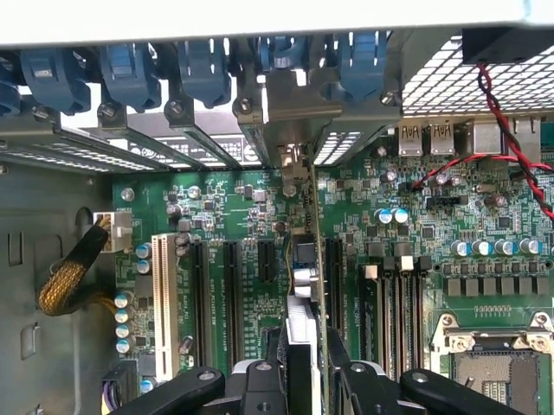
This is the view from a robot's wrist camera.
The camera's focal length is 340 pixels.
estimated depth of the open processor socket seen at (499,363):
8.0 in.
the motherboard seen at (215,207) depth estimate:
8.3 in.
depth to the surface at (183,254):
8.0 in.
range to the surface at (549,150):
7.9 in.
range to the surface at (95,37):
2.3 in.
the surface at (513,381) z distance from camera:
8.0 in.
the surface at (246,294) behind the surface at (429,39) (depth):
4.6 in.
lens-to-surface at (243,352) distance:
8.3 in.
